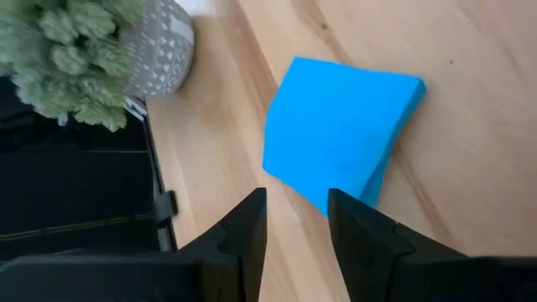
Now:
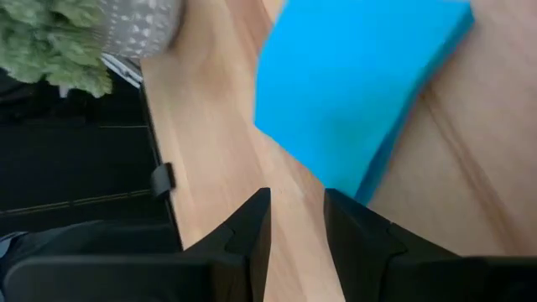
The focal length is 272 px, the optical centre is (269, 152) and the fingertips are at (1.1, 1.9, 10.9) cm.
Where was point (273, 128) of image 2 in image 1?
[279, 168]
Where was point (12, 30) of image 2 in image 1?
[51, 77]
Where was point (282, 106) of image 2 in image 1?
[285, 148]
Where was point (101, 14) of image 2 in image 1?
[130, 66]
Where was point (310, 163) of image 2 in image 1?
[308, 193]
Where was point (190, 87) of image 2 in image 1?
[196, 124]
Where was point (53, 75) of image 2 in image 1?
[79, 113]
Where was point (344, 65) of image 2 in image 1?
[336, 119]
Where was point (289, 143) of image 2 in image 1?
[292, 178]
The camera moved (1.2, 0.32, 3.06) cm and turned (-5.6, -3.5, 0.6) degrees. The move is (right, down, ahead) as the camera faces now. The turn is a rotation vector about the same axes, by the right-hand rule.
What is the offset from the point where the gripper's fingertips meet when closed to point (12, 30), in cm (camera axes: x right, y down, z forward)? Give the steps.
In image 1: (51, 77)
Lens distortion: small
Without the rotation = (51, 77) rotated by (5.6, 3.5, -0.6) degrees = (70, 54)
Parallax in x = 70 − 12 = 58 px
Pixels from centre = 70 − 269 = -199 px
Depth = (focal length × move right − pixels from centre × move ahead) ÷ parallax = (272 × 1.2 − (-199) × 3.06) ÷ 58 = (326.4 − (-608.94)) ÷ 58 = 935.34 ÷ 58 = 16.1 cm
Right of the camera ≈ -15.4 cm
Down from the camera ≈ -7.3 cm
From the fingertips = (right, down, depth) − fingertips = (-15.4, -7.3, 16.1) − (1.1, 1.9, 10.9) = (-16.5, -9.2, 5.2) cm
Between the fingers? no
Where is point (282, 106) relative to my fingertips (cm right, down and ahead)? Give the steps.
In image 1: (285, 148)
Lens distortion: small
Without the rotation = (285, 148) rotated by (5.6, 3.5, -0.6) degrees = (302, 121)
Parallax in x = 302 − 282 = 20 px
Pixels from centre = 302 − 269 = 33 px
Depth = (focal length × move right − pixels from centre × move ahead) ÷ parallax = (272 × 1.2 − 33 × 3.06) ÷ 20 = (326.4 − 100.98) ÷ 20 = 225.42 ÷ 20 = 11.3 cm
Right of the camera = (x − centre x) × depth ÷ focal length = (282 − 269) × 11.3 ÷ 272 = 0.5 cm
Down from the camera = (y − centre y) × depth ÷ focal length = (106 − 152) × 11.3 ÷ 272 = -1.9 cm
From the fingertips = (right, down, depth) − fingertips = (0.5, -1.9, 11.3) − (1.1, 1.9, 10.9) = (-0.6, -3.8, 0.4) cm
Between the fingers? no
